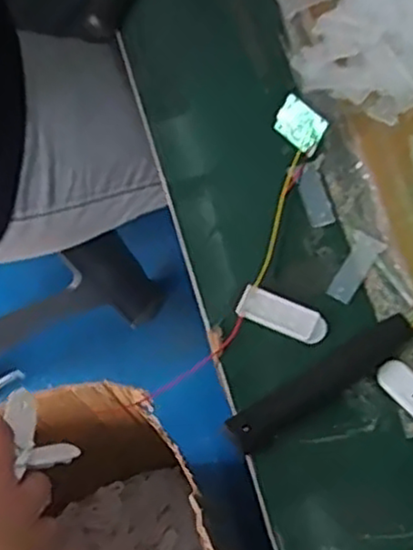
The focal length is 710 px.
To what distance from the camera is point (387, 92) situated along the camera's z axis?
0.516 metres

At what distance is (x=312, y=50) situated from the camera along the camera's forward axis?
0.538 m

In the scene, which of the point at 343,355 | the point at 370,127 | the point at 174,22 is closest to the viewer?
the point at 343,355

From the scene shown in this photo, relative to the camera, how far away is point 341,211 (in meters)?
0.493

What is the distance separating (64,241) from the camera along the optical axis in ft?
2.670

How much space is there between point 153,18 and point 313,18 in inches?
4.70

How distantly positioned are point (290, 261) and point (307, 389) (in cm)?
9.4

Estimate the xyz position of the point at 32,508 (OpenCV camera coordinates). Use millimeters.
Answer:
(-96, 128, 380)

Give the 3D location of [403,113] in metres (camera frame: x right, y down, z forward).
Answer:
(0.137, -0.109, 0.509)

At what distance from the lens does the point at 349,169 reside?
1.655 feet

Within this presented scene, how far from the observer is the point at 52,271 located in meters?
1.125

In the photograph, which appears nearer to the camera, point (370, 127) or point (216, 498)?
point (370, 127)

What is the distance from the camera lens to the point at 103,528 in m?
1.095

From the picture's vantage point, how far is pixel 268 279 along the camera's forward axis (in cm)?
47.6

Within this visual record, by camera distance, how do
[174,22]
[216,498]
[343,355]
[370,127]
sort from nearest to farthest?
[343,355] < [370,127] < [174,22] < [216,498]

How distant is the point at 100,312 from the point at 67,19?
489mm

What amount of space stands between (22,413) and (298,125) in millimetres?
269

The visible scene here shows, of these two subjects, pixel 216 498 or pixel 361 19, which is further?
pixel 216 498

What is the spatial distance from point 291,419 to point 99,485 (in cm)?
76.8

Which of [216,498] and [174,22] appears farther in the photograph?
[216,498]

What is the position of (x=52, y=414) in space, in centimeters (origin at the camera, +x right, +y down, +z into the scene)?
(-16.7, 15.3, 77.2)

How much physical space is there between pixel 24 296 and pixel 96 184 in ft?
1.400

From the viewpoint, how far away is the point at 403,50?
0.521 metres
